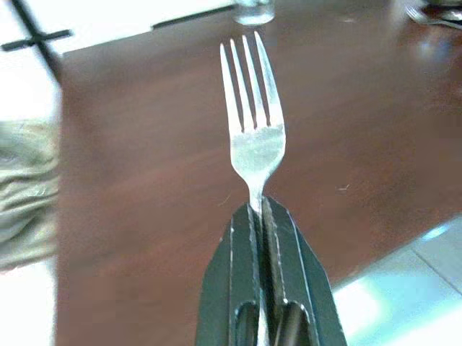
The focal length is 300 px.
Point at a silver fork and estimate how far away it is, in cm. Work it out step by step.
Pixel: (258, 145)
Endpoints: (229, 128), (283, 123)
Span in the image = √((283 − 229)² + (128 − 123)²) = 54 px
Actual span ≈ 2.5 cm
Depth = focal length × actual span ÷ span in the image = 300 × 2.5 ÷ 54 = 13.9 cm
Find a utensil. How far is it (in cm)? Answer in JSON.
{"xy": [416, 14], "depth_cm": 53.8}
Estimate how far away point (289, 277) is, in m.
0.071
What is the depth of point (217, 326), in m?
0.065
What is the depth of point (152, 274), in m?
0.248
